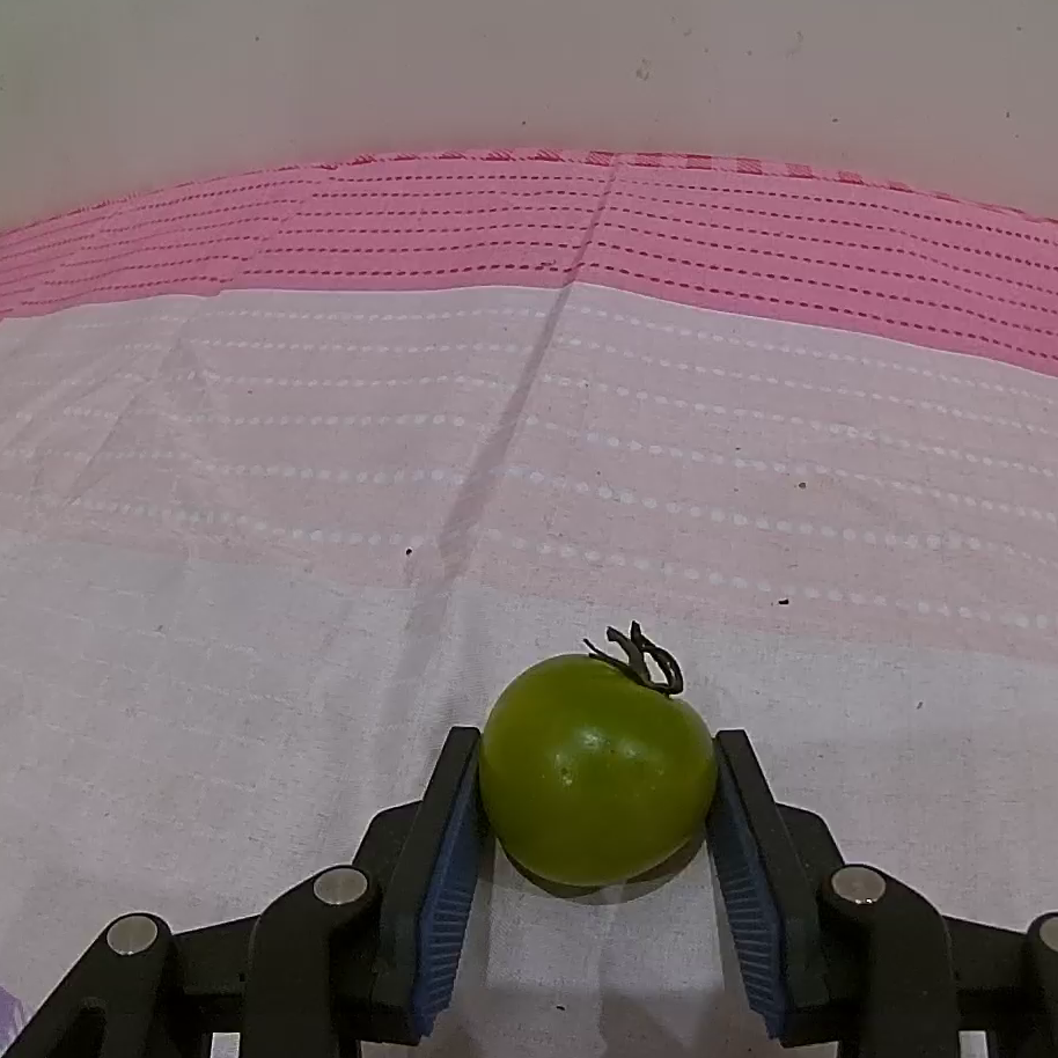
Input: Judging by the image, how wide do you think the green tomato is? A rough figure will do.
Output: About 4cm across.
